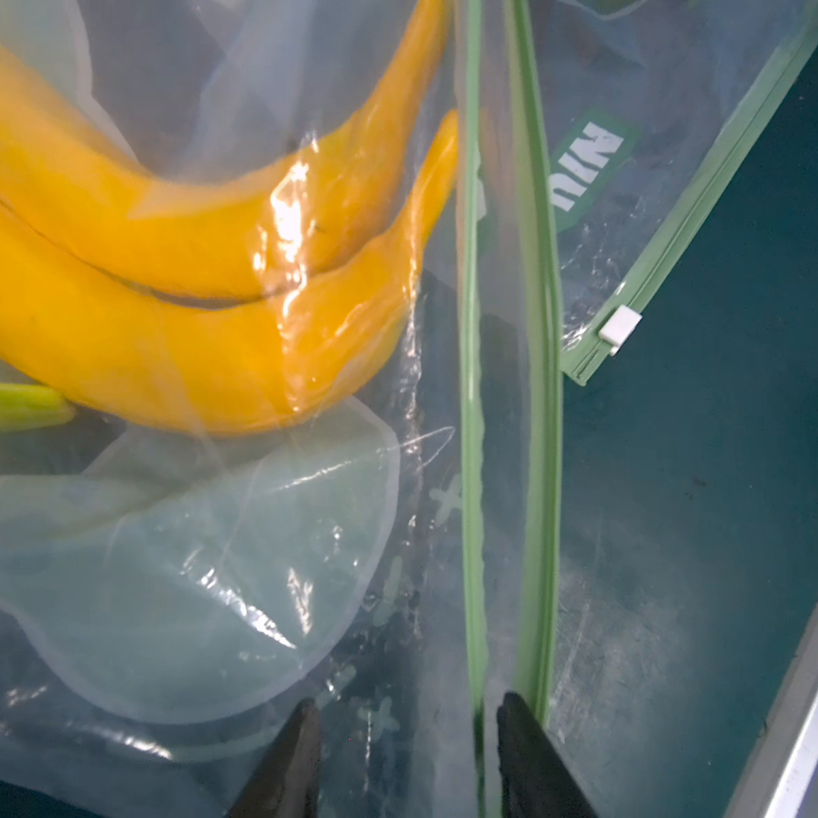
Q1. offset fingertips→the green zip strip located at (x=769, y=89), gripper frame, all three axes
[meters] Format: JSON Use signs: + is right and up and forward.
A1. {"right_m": 0.190, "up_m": 0.127, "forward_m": 0.229}

